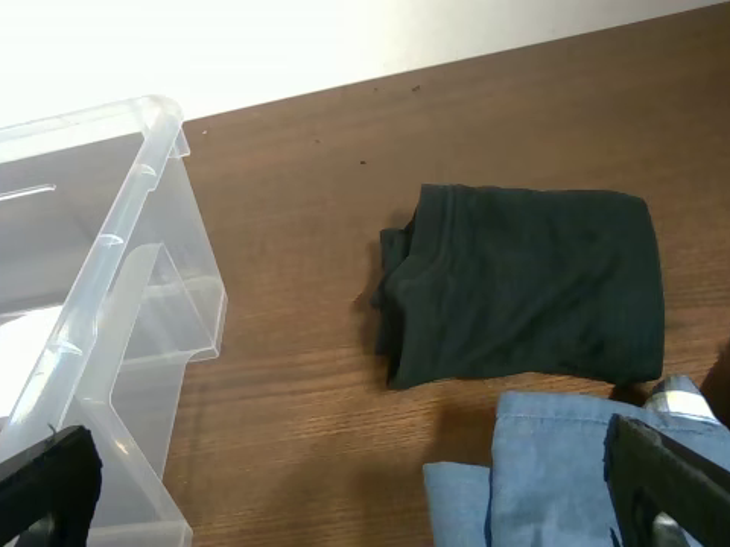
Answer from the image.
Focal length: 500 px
- Depth of the light blue garment seen at (564, 471) from the viewer, in m?
- 0.186 meters
- i need the depth for point (76, 170)
Use m.
- 0.289 meters
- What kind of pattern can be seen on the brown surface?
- It has a streaky wood-grain pattern.
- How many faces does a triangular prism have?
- A triangular prism has five faces.
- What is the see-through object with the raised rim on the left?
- It is a clear plastic storage bin.
- Tell me the distance between point (219, 420) and the light blue garment seen at (564, 471). Use m.
- 0.179 meters
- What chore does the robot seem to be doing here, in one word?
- Folding
